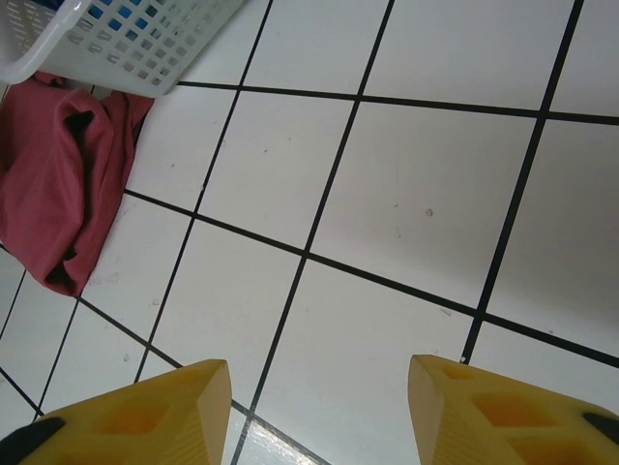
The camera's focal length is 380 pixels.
How far forward is the basket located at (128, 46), measured from the fingertips along where the gripper points, in inches? Leave out the unit. 8.5
What is the forward (approach-axis) distance from the jaw tips to the red cloth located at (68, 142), in inches? Leave out the unit. 8.7
How far is the basket from the tool's pointing line, up or down, in the wrist camera image, in inches? Leave out the unit. Positive means down. -2.9
how much left or right till im lined up with the red cloth
I need it in inches. Leave out the unit. Positive means right. -7.3
For alignment with the basket, would you move the gripper left or right? left
